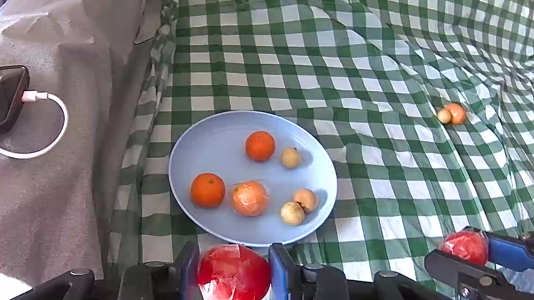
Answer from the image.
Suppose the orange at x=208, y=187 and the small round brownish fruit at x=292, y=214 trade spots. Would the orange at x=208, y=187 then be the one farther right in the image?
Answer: yes
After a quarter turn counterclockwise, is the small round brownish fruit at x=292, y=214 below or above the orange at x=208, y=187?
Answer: above
